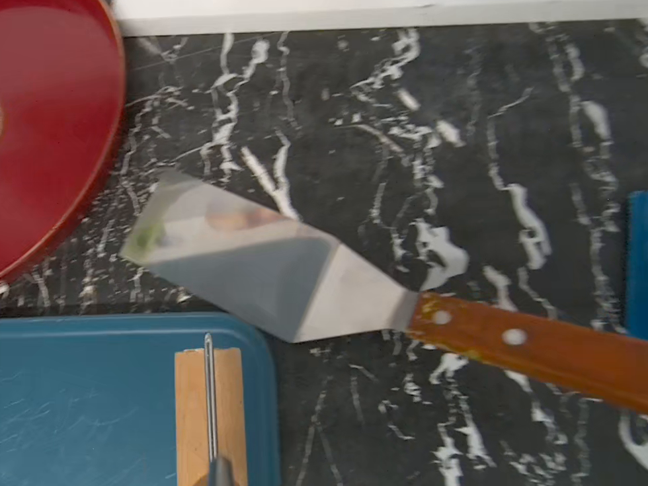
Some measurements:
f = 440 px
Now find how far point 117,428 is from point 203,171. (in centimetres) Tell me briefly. Straight line: 17.2 cm.
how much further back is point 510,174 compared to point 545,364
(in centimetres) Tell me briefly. Around 11.3 cm deeper.
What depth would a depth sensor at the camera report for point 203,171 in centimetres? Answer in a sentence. Point 203,171 sits about 31.2 cm away.
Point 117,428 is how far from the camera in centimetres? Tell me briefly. Roughly 24.6 cm from the viewpoint.
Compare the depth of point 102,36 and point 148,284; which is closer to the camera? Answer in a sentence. Point 148,284 is closest.
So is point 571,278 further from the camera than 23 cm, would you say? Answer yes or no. yes
